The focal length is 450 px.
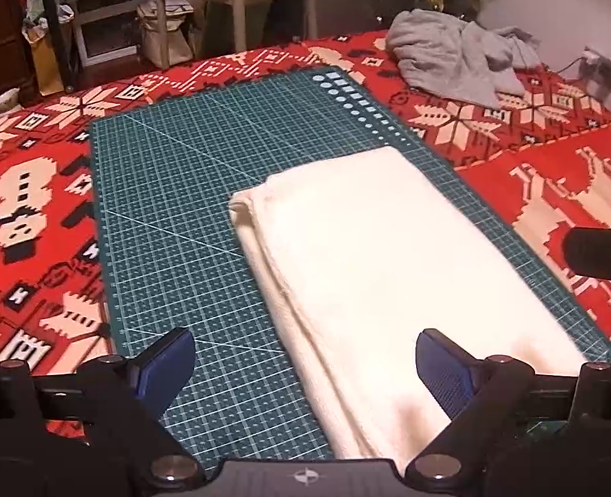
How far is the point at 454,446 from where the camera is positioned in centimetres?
6.7

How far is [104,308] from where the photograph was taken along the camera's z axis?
280 millimetres

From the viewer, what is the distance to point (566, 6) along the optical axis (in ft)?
3.627

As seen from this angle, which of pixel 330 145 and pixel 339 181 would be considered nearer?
pixel 339 181

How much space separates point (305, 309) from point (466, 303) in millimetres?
90

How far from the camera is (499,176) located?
38.1 centimetres

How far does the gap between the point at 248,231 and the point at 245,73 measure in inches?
12.01

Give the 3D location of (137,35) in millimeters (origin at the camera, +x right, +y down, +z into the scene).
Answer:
(-706, -883, 1630)

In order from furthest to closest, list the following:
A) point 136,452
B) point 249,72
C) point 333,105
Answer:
point 249,72
point 333,105
point 136,452

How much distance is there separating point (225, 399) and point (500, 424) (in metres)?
0.192

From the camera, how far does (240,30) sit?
1.017 metres

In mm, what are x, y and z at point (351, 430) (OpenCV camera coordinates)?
(22, 86, 200)

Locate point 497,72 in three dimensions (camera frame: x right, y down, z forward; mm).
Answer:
(248, -225, 509)

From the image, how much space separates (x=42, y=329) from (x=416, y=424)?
24.2cm

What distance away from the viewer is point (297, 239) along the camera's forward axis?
0.258m

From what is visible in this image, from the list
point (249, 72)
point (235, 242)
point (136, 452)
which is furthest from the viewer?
point (249, 72)

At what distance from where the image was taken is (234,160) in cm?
38.8

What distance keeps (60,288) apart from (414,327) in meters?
0.241

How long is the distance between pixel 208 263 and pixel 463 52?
39.9cm

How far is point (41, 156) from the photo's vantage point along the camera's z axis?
398 millimetres

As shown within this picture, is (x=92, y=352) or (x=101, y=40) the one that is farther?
(x=101, y=40)

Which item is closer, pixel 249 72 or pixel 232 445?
pixel 232 445

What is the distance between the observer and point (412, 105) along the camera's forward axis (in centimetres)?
45.8
